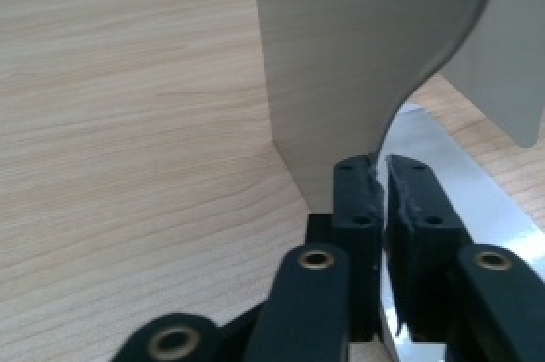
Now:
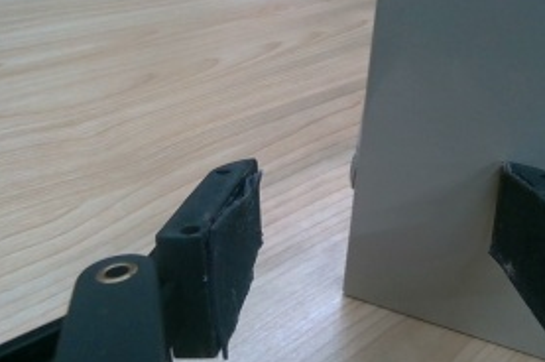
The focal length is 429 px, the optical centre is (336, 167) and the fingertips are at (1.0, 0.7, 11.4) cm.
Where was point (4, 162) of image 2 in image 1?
[194, 135]
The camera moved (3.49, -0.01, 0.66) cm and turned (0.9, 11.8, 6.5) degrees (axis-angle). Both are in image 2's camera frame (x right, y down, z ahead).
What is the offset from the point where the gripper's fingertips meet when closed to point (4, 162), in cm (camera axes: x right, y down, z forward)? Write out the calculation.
Match in image 1: (194, 135)
Lens distortion: small
With the camera's turn undone = (194, 135) rotated by (-0.9, -11.8, -6.5) degrees = (85, 162)
Parallax in x = 85 - 4 = 81 px
Pixels from centre = 85 - 336 = -251 px
Depth = (focal length * move right - pixels from centre * move ahead) / parallax = (429 * 3.49 - (-251) * 0.66) / 81 = (1497.21 - (-165.66)) / 81 = 1662.87 / 81 = 20.5 cm
Right of the camera ≈ -16.0 cm
Down from the camera ≈ -0.3 cm
From the fingertips = (right, down, depth) - fingertips = (-16.0, -0.3, 20.5) - (1.0, 0.7, 11.4) = (-17.0, -1.0, 9.1) cm
Would closing now pinch that exact spot? no
